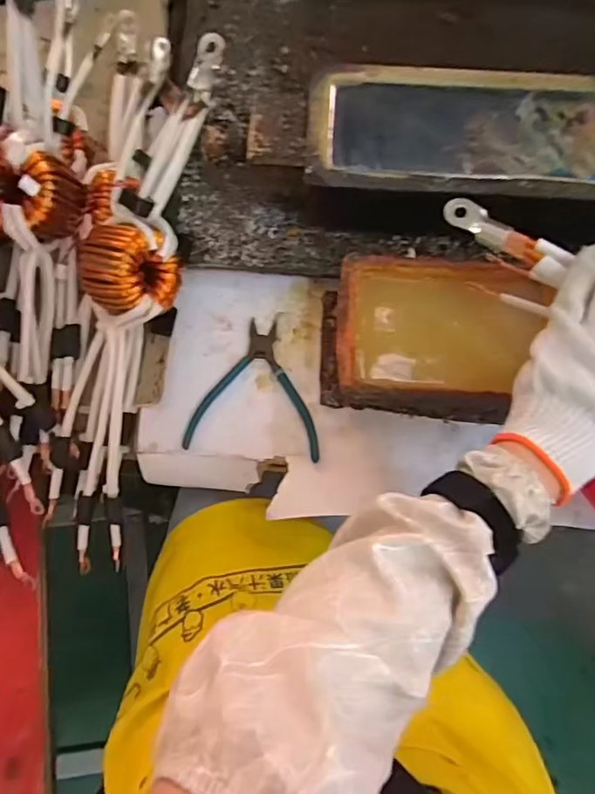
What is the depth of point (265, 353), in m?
0.514
